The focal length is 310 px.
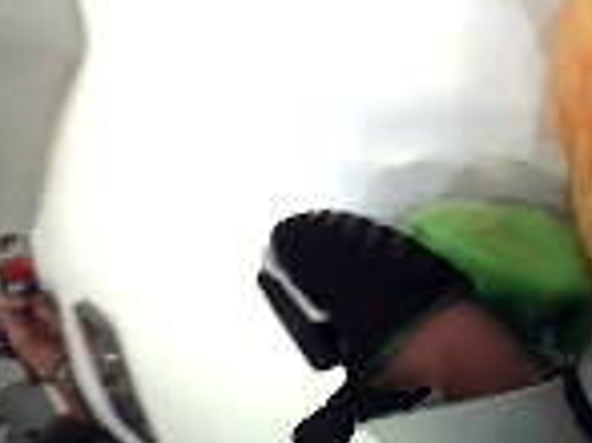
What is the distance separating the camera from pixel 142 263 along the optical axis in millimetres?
195

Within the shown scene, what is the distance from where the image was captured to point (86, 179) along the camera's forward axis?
0.708 feet

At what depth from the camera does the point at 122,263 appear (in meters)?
0.210

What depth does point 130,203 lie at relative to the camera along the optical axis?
185mm

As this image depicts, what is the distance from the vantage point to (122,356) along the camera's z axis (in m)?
0.257

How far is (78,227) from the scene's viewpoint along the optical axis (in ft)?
0.805

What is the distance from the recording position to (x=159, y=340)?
21.0cm

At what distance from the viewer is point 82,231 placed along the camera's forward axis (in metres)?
0.242
